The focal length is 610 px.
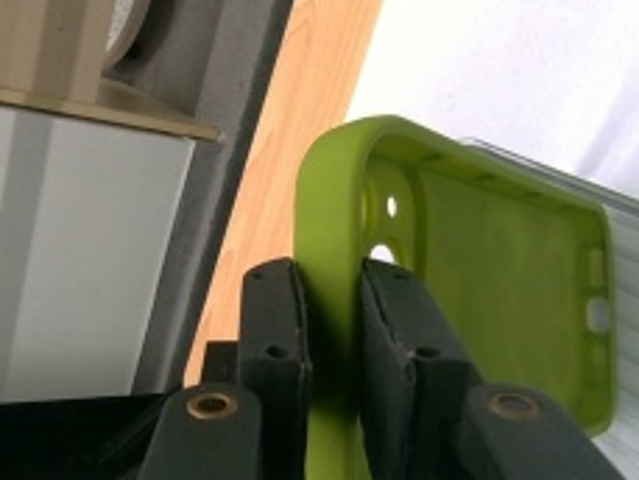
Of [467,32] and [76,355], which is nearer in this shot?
[467,32]

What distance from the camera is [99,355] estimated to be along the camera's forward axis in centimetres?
147.8

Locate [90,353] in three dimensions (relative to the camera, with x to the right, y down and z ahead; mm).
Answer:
(-574, 283, 1456)

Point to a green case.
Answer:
[450,305]

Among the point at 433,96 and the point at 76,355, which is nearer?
the point at 433,96

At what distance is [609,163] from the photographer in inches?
8.84

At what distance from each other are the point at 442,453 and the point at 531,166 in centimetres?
18.9

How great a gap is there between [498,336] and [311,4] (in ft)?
0.847

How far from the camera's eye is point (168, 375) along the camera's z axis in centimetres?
159.6

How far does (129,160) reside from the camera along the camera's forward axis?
1.325 m

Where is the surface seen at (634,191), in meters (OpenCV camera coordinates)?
(0.107, -0.016, 0.218)

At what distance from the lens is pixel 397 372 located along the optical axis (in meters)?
0.078

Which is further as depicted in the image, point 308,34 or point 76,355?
point 76,355

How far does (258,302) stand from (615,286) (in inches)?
6.55

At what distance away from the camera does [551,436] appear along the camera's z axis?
0.066 m

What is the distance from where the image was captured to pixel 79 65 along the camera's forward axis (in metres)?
1.205

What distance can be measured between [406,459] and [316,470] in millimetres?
27

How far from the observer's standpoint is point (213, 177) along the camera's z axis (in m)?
1.456
